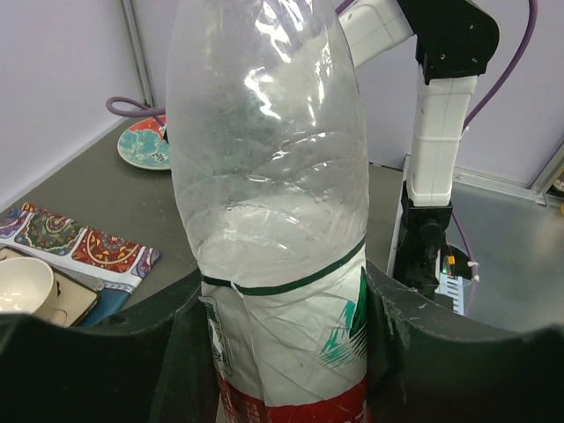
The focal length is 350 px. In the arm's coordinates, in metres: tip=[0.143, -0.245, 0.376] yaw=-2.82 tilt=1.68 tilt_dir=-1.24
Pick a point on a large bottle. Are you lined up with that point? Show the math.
Large bottle: at (265, 118)
Going straight down, the gripper lands at: (288, 256)
Offset right in the picture ≈ -0.008 m
Offset up in the picture ≈ -0.022 m (measured in the arm's xy plane; from this camera angle, the point appears above the landing spot)
Picture right, in the arm's axes = (cos(yaw), sin(yaw)) = (cos(-2.82), sin(-2.82)) = (-0.949, -0.316)
Picture up, in the arm's axes = (-sin(yaw), cos(yaw)) = (0.316, -0.949)
Move = offset right × picture right + offset up × picture up = -0.008 × (-0.949, -0.316) + (-0.022) × (0.316, -0.949) = (0.001, 0.023) m
New position = tip + move = (0.143, -0.245) + (0.001, 0.023) = (0.144, -0.222) m
Length of the move = √(0.001² + 0.023²) = 0.023 m
Lined up (within 0.02 m)? 0.023 ≥ 0.02, so no
